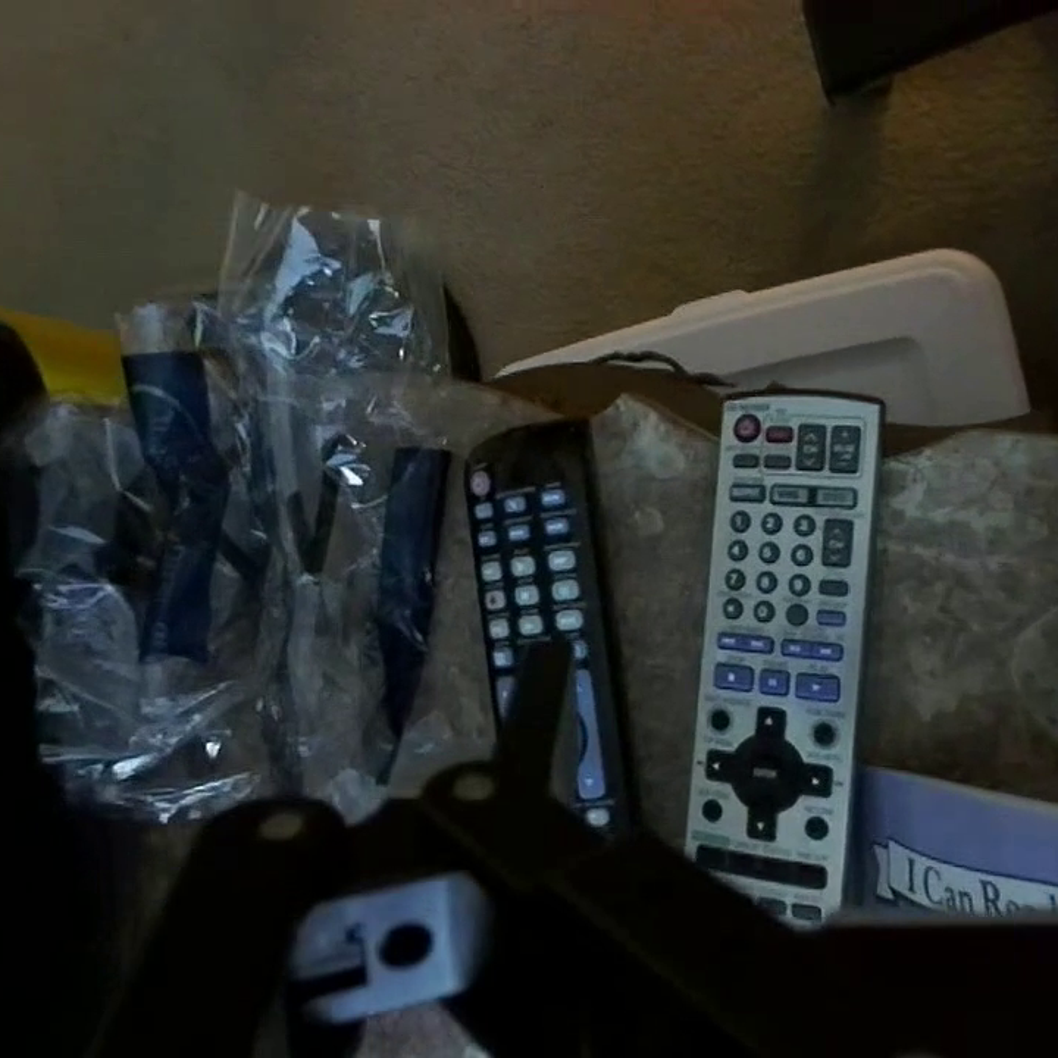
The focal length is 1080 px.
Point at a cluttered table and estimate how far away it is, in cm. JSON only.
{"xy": [1014, 604], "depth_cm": 32.4}
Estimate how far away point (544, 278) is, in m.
1.028
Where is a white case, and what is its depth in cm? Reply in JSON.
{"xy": [867, 329], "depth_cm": 74.1}
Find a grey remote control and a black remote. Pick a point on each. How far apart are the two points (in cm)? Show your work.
Grey remote control: pixel (783, 631), depth ≈ 32.6 cm
Black remote: pixel (545, 617), depth ≈ 34.9 cm
Difference in the image plane ≈ 7.5 cm
Depth difference = 34.9 − 32.6 = 2.3 cm
Straight-line distance = √(difference in the image plane² + depth difference²) = √(7.5² + 2.3²) = 7.8 cm
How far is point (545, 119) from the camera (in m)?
1.023
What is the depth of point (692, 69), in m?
0.964
